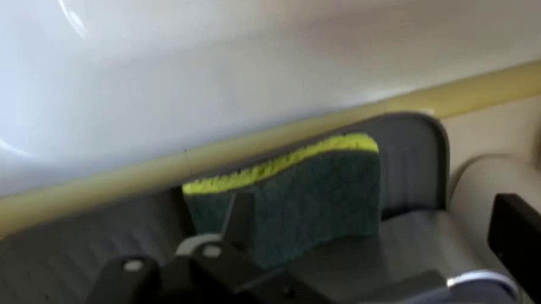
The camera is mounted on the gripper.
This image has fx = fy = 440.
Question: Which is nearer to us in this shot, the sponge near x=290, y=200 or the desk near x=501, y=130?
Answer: It looks like the sponge is nearer.

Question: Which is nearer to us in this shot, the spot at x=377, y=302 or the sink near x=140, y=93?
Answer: It looks like the spot at x=377, y=302 is nearer.

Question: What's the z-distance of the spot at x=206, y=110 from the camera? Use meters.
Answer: The depth is 0.334 m.

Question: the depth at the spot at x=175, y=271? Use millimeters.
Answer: The spot at x=175, y=271 sits about 115 mm away.

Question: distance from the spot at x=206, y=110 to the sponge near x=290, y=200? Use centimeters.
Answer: I get 11.3 cm.

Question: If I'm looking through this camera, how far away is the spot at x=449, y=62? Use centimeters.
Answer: Roughly 34.7 cm.

